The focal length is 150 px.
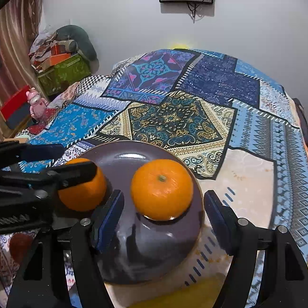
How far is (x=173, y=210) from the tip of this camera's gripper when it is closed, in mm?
20

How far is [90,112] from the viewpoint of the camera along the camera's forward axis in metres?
0.368

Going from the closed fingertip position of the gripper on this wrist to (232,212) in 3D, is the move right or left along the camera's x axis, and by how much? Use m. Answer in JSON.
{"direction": "right", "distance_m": 0.040}

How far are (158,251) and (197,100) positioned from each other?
283mm

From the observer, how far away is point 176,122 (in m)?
0.261

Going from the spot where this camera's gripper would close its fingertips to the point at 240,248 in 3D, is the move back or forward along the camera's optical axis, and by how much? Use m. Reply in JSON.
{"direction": "back", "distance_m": 0.080}

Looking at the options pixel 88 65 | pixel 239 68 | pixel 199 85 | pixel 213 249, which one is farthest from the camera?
pixel 88 65

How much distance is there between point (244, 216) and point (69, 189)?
0.205 metres

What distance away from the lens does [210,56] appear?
400mm

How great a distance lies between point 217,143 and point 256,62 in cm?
117.1

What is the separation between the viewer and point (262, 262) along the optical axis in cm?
9.7

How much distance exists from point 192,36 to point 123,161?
3.919 feet

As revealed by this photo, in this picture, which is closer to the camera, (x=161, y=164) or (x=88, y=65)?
(x=161, y=164)

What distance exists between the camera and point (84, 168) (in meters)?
0.112

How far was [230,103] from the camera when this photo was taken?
0.279 meters

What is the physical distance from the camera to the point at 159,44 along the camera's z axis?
0.996 meters

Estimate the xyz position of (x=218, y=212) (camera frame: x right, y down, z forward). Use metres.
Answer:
(0.040, 0.037, 0.081)

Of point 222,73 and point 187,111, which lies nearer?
point 187,111

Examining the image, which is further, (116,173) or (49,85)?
(49,85)

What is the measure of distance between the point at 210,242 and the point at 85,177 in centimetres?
15.0

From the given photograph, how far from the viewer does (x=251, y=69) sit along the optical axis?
34.9 centimetres

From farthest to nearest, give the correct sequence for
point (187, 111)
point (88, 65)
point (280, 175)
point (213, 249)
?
point (88, 65)
point (187, 111)
point (280, 175)
point (213, 249)

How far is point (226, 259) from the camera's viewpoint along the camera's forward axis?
0.119 m

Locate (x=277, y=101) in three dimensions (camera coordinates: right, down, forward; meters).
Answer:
(0.323, -0.142, 0.265)

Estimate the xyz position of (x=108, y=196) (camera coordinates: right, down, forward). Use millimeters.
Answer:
(-60, 55, 177)

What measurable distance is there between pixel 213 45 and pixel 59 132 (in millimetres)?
1202

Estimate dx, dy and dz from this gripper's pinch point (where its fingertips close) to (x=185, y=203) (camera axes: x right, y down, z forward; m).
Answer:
(0.023, 0.011, 0.013)
